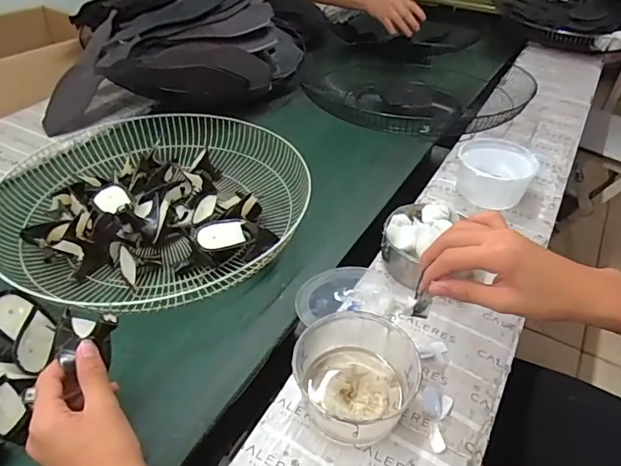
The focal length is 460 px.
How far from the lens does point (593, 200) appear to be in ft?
4.755

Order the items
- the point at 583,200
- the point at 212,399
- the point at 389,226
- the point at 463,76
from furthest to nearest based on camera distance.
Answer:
the point at 583,200 > the point at 463,76 > the point at 389,226 > the point at 212,399

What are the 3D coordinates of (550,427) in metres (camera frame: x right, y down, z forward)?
(0.298, 0.242, 0.574)

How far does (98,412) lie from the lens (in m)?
0.366

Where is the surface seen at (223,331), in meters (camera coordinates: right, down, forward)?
(-0.106, 0.120, 0.561)

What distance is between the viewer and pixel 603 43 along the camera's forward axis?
1.181m

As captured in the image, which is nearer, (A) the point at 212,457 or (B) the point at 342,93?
(A) the point at 212,457

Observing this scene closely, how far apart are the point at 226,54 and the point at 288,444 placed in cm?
71.0

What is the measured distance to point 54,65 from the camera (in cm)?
99.3

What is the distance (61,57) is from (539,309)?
104.2 cm

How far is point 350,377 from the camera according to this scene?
48.3 cm

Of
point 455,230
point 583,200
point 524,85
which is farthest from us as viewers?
point 583,200

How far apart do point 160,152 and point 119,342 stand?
16.64 inches

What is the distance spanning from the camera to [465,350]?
1.705 ft

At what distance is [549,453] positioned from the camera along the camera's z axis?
53.8cm

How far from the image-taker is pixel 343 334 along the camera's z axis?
0.493 metres

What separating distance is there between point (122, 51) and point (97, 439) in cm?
73.9

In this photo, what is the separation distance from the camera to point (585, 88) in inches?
42.31

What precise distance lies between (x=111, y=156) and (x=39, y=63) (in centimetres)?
35.5

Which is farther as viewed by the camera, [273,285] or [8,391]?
[273,285]

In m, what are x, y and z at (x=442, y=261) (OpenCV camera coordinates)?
(0.118, 0.025, 0.412)

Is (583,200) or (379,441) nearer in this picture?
(379,441)

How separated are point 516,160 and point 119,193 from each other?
0.596m
